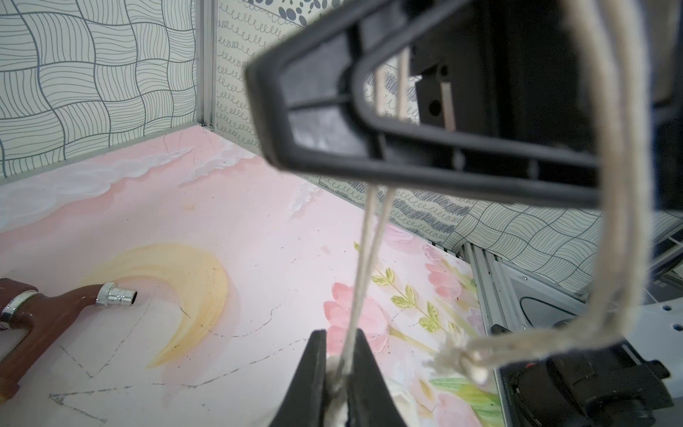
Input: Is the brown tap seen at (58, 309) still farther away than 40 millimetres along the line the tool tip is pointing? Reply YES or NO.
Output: YES
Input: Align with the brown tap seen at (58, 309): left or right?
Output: left
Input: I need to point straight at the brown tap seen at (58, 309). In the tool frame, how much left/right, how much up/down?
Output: 259 millimetres left and 90 millimetres down
